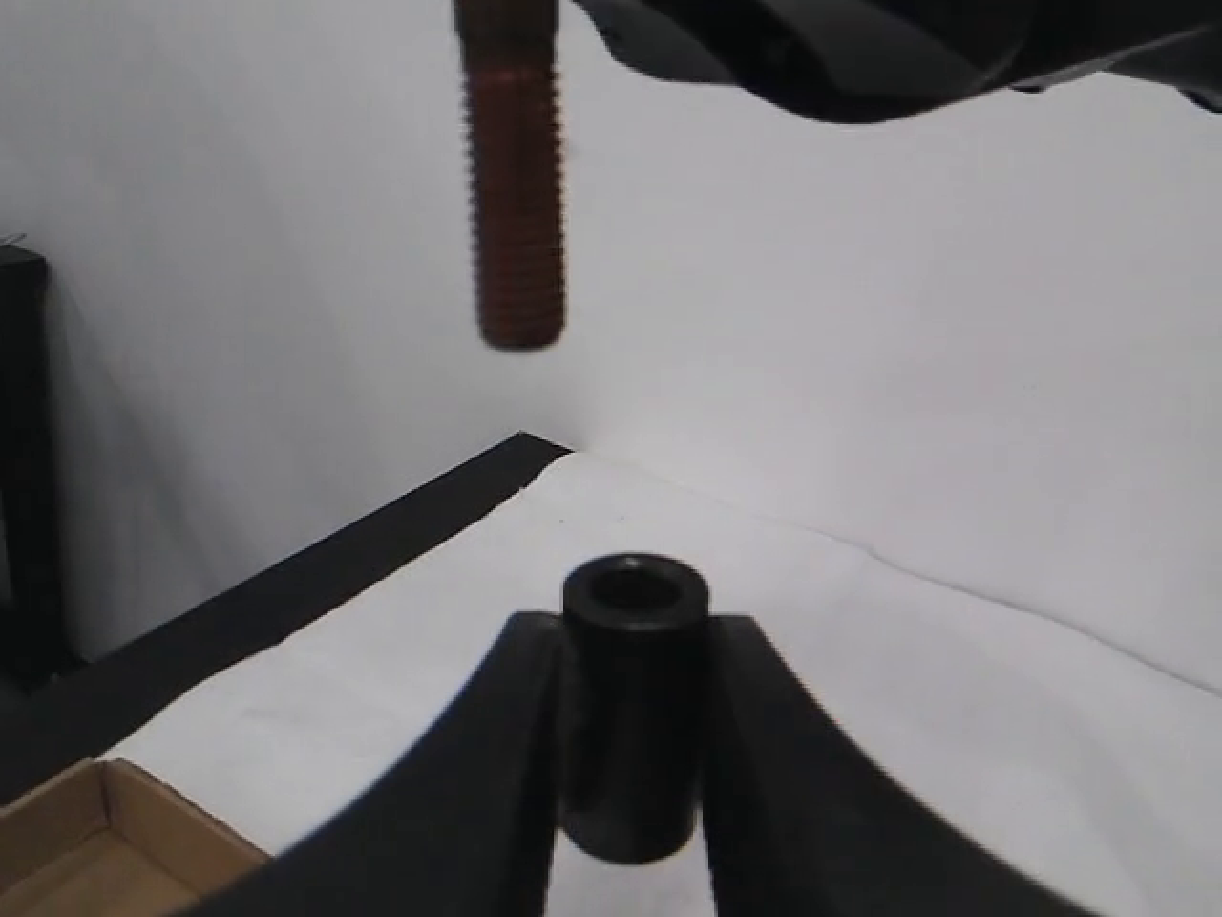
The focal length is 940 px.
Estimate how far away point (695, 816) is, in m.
0.116
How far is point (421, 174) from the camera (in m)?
0.872
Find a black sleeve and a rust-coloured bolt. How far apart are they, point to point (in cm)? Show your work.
Black sleeve: at (634, 734), depth ≈ 10.5 cm
Rust-coloured bolt: at (512, 191), depth ≈ 8.1 cm
Gap across the image ≈ 5.5 cm
Depth gap = 10.5 - 8.1 = 2.4 cm
Total distance = √(gap across the image² + depth gap²) = √(5.5² + 2.4²) = 6.0 cm
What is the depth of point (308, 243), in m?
0.971
